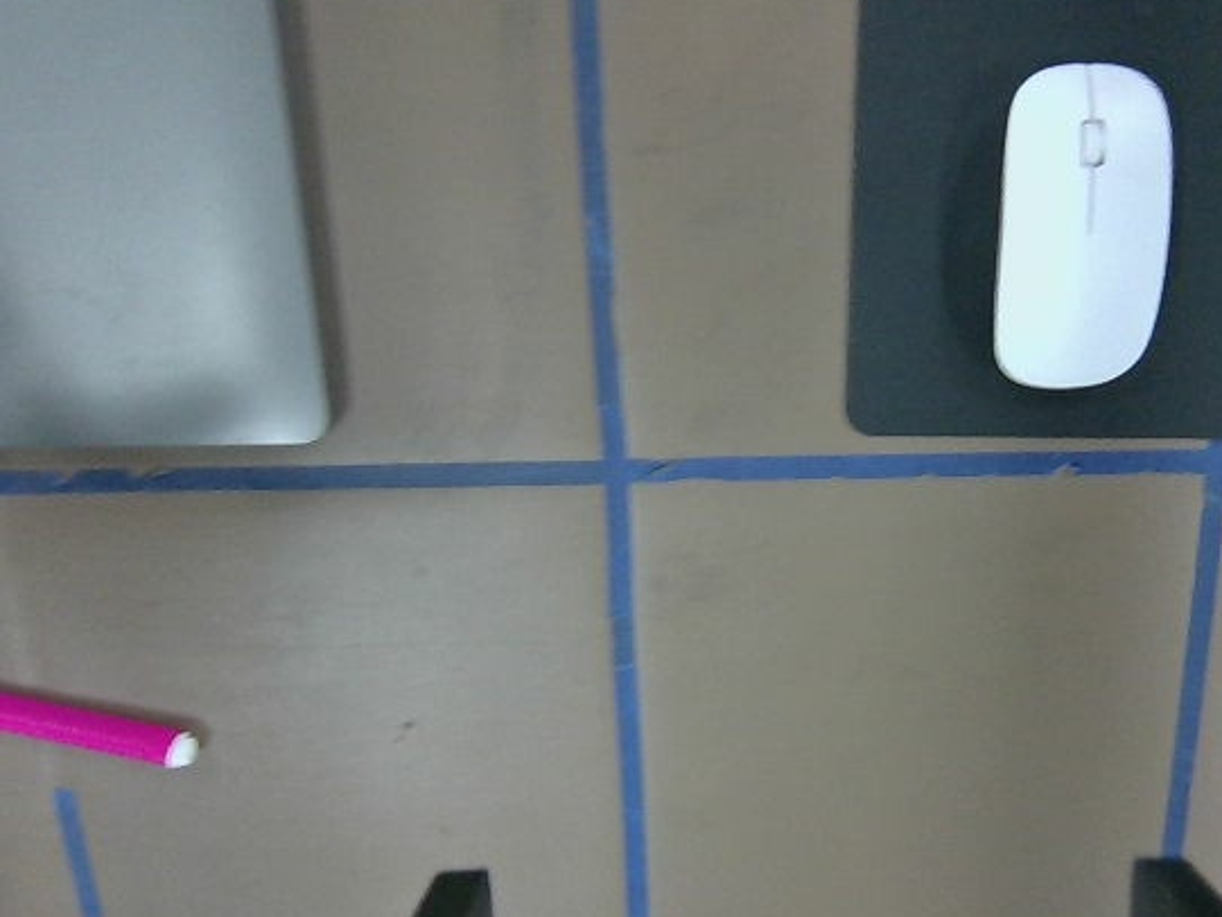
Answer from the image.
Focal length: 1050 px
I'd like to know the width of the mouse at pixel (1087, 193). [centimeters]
It's about 5.9 cm across.

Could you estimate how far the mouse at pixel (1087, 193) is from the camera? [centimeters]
It's 36.1 cm away.

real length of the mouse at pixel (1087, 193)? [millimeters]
111 mm, roughly.

